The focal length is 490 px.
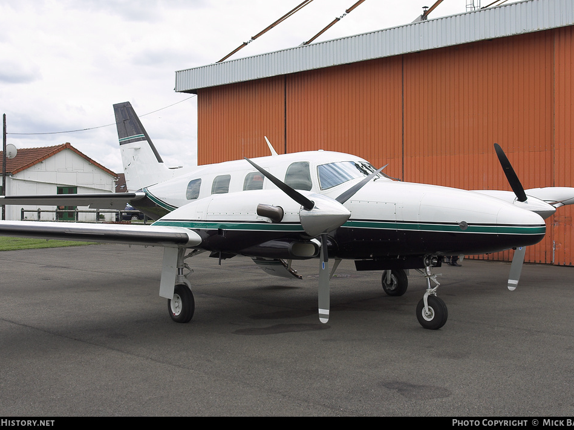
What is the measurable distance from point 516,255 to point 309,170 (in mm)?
3719

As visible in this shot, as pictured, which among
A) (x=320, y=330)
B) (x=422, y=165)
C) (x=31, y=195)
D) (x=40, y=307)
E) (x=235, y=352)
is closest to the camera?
(x=235, y=352)

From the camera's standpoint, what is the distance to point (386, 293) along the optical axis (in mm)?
9644

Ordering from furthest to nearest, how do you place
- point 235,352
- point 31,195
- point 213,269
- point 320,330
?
point 213,269, point 31,195, point 320,330, point 235,352

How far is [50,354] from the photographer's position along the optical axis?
5.67 meters

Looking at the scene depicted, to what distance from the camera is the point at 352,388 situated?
442cm

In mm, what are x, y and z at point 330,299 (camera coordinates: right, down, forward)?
(828, 1602, 9312)

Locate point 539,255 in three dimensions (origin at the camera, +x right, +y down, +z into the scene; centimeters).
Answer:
(756, 120, 1459)

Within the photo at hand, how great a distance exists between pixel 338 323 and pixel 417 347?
5.28 feet

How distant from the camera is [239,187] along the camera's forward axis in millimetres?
8337

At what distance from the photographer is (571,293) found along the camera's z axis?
936 cm

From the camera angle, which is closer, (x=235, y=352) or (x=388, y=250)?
(x=235, y=352)

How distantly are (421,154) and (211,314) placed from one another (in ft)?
37.1

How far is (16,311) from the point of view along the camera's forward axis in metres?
8.04

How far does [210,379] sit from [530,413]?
9.14 feet

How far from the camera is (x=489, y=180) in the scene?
15496mm

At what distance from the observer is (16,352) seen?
18.7 ft

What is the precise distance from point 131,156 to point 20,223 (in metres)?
6.19

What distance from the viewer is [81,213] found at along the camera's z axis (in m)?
37.7

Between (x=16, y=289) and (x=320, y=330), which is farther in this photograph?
(x=16, y=289)

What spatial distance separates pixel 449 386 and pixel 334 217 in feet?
7.90

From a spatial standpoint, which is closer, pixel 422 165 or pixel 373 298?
pixel 373 298

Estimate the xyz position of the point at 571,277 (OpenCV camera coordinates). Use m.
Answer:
(6.84, 1.51, 11.73)
